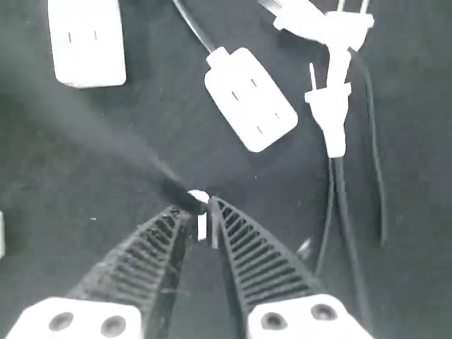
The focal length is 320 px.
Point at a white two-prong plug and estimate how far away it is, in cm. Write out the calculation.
Position in the image: (328, 102)
Opposite edges: (311, 110), (347, 113)
Size in the image = sqrt((347 - 311)^2 + (113 - 110)^2) = 36 px
Physical size ≈ 1.9 cm
Distance = focal length * physical size / size in the image = 320 * 1.9 / 36 = 16.9 cm
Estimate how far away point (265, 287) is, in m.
0.088
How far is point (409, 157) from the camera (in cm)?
19.7
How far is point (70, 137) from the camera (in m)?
0.172
